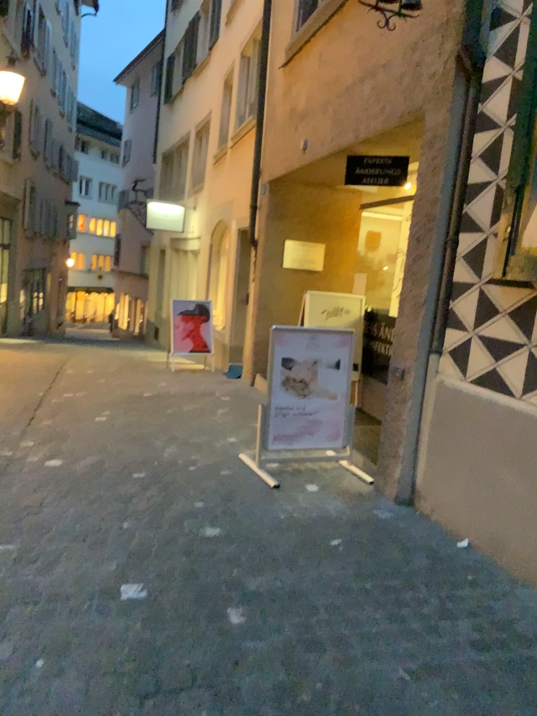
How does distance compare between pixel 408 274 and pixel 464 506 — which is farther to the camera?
pixel 408 274

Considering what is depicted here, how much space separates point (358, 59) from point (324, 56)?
505mm

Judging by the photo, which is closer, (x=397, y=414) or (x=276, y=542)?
(x=276, y=542)

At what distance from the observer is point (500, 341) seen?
302 cm

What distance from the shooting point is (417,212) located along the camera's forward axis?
364cm

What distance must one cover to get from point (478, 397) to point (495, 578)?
2.95 feet

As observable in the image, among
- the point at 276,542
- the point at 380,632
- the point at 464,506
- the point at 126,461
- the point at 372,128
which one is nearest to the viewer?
the point at 380,632

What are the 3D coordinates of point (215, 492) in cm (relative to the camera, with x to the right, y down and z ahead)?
(-32, 87, 364)

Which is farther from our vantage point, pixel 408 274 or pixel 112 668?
pixel 408 274

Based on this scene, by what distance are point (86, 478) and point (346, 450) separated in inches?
75.6

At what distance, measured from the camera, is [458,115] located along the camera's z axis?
333 centimetres

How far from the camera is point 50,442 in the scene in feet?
14.4

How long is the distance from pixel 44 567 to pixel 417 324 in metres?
2.42

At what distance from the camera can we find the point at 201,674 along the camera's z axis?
1.93 metres

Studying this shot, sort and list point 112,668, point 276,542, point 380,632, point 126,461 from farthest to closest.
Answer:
point 126,461 > point 276,542 > point 380,632 > point 112,668

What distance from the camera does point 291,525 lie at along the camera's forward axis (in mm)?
3215

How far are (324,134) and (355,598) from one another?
3801 mm

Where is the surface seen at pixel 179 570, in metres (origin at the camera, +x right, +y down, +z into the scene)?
(-0.39, 0.97, 2.61)

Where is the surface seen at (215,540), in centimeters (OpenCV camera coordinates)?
(-26, 95, 296)

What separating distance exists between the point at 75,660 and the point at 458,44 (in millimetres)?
3515

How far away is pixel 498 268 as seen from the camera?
10.0ft

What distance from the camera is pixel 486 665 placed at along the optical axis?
209cm

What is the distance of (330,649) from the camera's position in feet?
6.93
